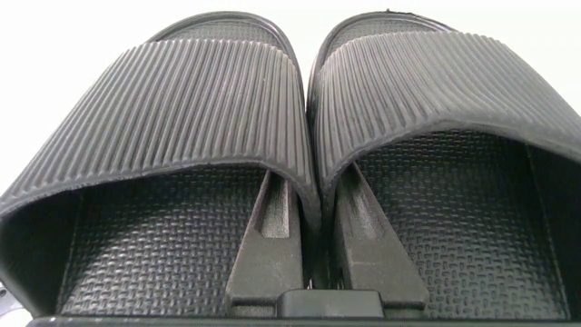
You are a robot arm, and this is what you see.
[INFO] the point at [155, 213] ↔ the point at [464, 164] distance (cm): 12.1
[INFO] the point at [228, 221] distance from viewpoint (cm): 10.4
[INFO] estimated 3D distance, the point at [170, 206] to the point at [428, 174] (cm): 10.0
